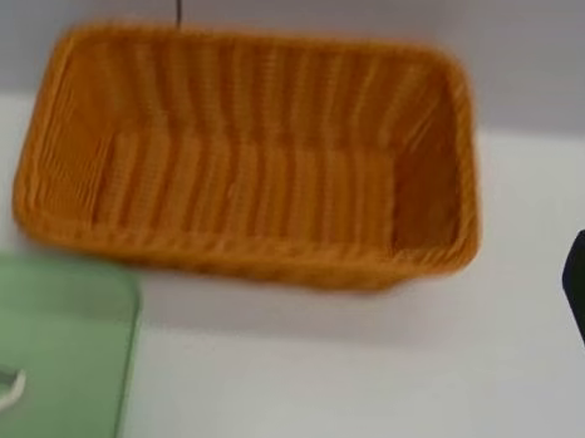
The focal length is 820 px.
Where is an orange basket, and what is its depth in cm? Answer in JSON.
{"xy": [244, 154], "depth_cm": 63.0}
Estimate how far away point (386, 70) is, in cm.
57.8
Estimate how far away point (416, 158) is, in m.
0.59
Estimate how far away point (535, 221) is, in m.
0.61
